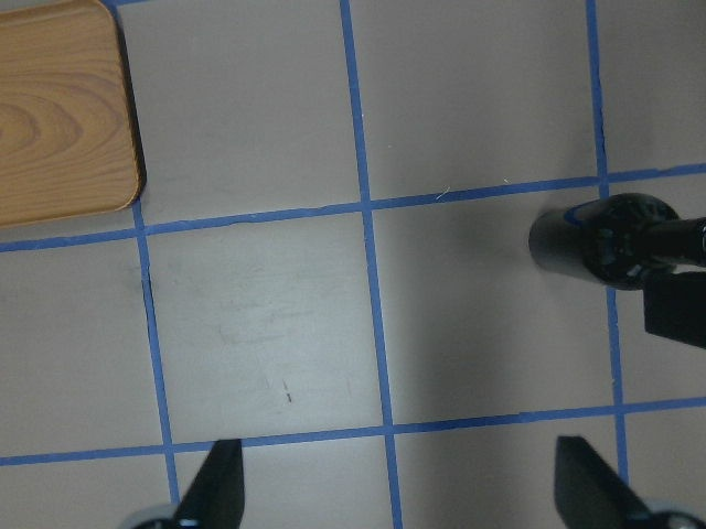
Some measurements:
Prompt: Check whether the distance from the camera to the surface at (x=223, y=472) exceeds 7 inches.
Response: No

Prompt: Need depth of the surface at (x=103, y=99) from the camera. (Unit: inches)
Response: Depth: 20.9 inches.

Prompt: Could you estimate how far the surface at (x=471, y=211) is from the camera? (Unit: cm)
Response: Somewhere near 52.3 centimeters.

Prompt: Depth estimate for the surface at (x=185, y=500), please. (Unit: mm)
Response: Roughly 114 millimeters from the viewpoint.

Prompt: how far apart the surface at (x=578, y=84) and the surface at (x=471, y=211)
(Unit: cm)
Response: Straight line: 16.4 centimeters.

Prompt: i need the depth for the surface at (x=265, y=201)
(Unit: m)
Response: It's roughly 0.532 meters from the lens.

